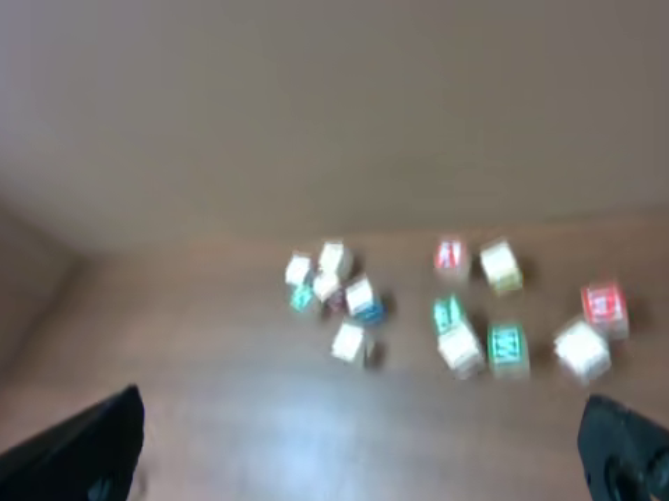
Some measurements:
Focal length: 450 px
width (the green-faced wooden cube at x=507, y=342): 3.1 cm
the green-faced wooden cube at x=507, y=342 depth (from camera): 39.5 cm
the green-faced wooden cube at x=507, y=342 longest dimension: 4.9 cm
